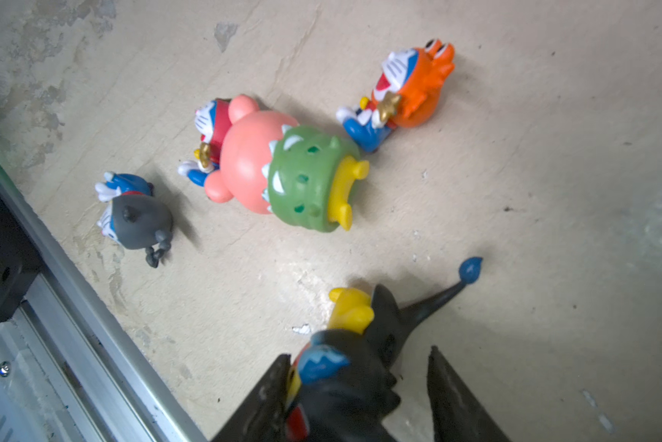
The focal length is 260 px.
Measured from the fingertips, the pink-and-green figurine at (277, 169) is 7.6 cm away.
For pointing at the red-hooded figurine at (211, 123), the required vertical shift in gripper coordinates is up.
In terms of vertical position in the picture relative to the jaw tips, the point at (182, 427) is further down.
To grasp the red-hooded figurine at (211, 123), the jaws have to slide left.
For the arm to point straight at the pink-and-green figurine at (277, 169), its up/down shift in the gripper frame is 6.2 cm up.
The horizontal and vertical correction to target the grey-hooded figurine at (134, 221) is 11.3 cm to the left and 3.1 cm up.
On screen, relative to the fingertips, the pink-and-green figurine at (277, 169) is higher.
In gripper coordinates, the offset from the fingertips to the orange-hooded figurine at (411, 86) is 2.0 cm to the right, 8.7 cm up and 4.7 cm forward.
